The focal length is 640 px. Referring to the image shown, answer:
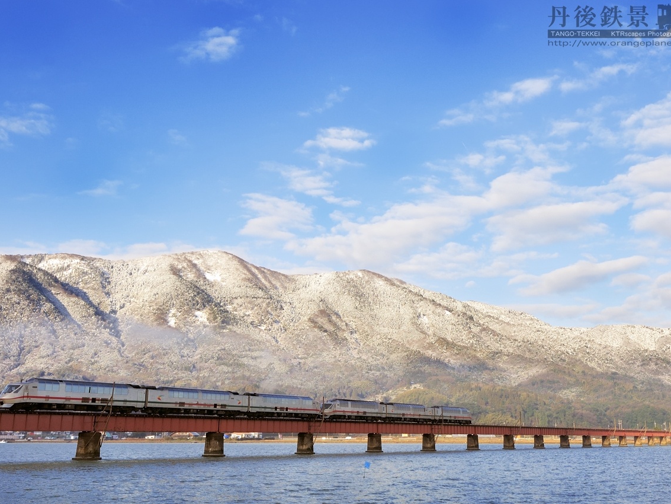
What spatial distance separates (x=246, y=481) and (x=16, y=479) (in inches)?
1034

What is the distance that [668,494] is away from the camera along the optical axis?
2838 inches

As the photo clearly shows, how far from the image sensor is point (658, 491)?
2965 inches

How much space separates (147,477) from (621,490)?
56645mm

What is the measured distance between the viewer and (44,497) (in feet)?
190

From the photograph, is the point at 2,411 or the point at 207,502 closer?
the point at 207,502

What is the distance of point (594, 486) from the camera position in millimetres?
78855

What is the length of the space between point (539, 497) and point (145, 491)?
40711 millimetres

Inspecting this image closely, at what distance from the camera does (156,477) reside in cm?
7726

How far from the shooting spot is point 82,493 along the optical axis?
6161 cm

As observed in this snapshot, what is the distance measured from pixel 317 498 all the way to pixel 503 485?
2707cm

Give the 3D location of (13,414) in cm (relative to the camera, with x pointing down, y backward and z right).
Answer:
(1997, -7897, -3975)

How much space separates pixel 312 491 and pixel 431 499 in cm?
1242

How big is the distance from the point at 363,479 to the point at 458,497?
57.8 feet

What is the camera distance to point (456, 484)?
77445mm

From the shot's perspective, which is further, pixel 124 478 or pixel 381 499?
pixel 124 478

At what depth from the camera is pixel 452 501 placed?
62.1 metres

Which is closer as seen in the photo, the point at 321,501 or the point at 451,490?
the point at 321,501

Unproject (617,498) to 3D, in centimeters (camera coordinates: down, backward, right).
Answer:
(2610, -6755, 3003)

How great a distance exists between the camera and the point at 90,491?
62.9 meters

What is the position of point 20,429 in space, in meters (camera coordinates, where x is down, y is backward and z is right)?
(22.10, -79.79, -39.35)
